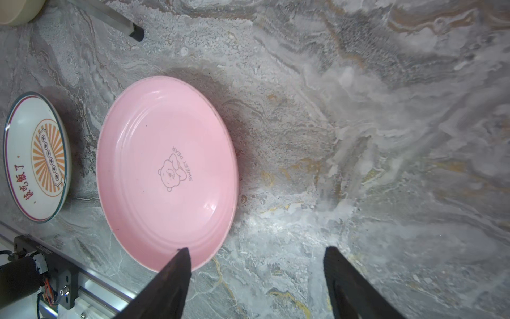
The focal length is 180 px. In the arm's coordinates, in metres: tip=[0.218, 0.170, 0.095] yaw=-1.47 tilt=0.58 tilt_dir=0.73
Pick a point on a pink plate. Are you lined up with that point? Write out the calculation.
Pink plate: at (167, 163)
Spot straight below the gripper: (286, 209)
Offset right in the image ≈ -0.148 m
Offset up in the image ≈ 0.040 m
Image right, in the arm's axes = (cos(yaw), sin(yaw)) = (cos(-1.47), sin(-1.47)) = (0.101, -0.995)
Image up, in the arm's axes = (-sin(yaw), cos(yaw)) = (0.995, 0.101)
Move = offset right × image right + offset up × image up = -0.148 × (0.101, -0.995) + 0.040 × (0.995, 0.101) = (0.025, 0.151) m
New position = tip + move = (0.218, 0.170) + (0.025, 0.151) = (0.243, 0.321) m
Distance to move = √(0.025² + 0.151²) = 0.153 m
Lined up (within 0.02 m)? 0.153 ≥ 0.02, so no
